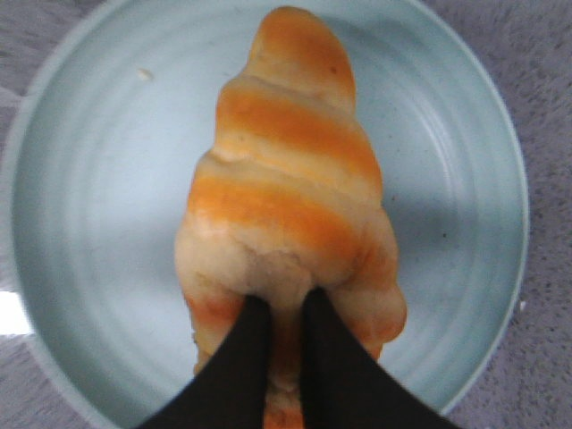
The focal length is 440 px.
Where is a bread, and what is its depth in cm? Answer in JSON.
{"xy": [287, 218], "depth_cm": 11.0}
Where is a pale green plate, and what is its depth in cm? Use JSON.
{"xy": [108, 138], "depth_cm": 17.2}
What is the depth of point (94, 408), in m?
0.158
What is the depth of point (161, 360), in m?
0.182
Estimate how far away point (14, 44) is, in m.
0.167
